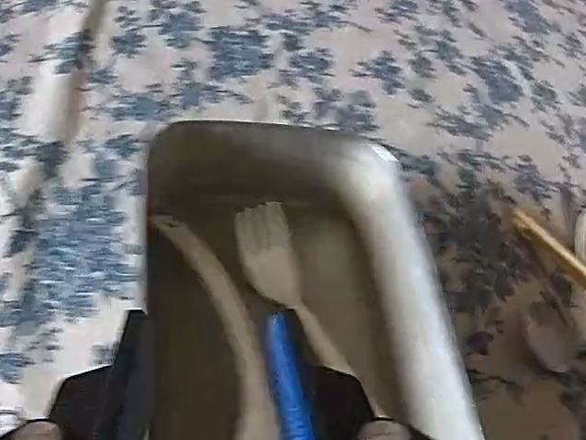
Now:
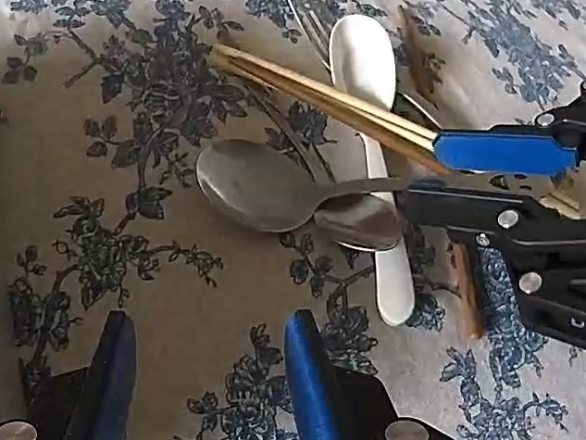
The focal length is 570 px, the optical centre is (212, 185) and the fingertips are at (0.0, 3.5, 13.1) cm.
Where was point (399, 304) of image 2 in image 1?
out of view
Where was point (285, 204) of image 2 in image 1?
[560, 354]
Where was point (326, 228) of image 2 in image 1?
[579, 371]
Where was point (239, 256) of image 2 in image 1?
[533, 386]
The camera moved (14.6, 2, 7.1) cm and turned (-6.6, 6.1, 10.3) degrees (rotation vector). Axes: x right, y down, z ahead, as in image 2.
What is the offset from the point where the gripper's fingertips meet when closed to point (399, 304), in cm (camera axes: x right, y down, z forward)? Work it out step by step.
In image 1: out of view, so can't triangulate
Depth by eye ≈ 19.6 cm
Right of the camera ≈ 6.8 cm
Down from the camera ≈ 4.3 cm
From the fingertips = (right, down, depth) − fingertips = (6.8, 4.3, 19.6) − (0.0, 3.5, 13.1) = (6.8, 0.8, 6.5) cm
Would the fingertips close on that exact spot? no
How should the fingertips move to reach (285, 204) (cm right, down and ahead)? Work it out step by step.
In image 1: (560, 354)
Lens distortion: too large to triangulate
Depth by eye ≈ 21.5 cm
Right of the camera = (x − centre x) × depth / focal length = (285 − 212) × 21.5 / 570 = 2.8 cm
Down from the camera = (y − centre y) × depth / focal length = (204 − 185) × 21.5 / 570 = 0.7 cm
From the fingertips = (right, down, depth) − fingertips = (2.8, 0.7, 21.5) − (0.0, 3.5, 13.1) = (2.8, -2.8, 8.4) cm
Would the fingertips close on that exact spot? no
